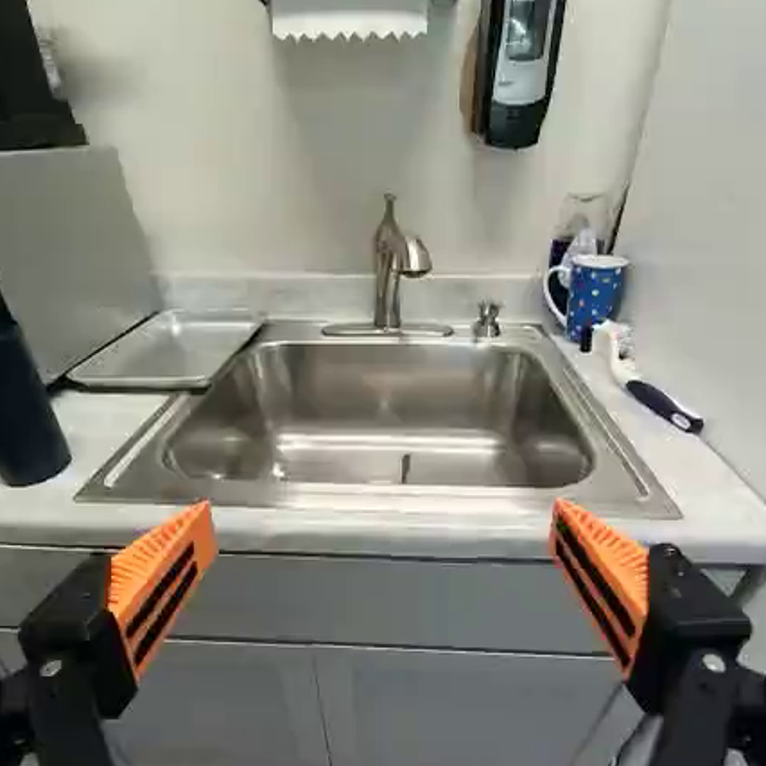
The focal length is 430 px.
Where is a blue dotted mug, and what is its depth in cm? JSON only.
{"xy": [596, 275], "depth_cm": 67.1}
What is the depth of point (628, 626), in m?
0.124
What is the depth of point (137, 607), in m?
0.126
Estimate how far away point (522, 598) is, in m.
0.426
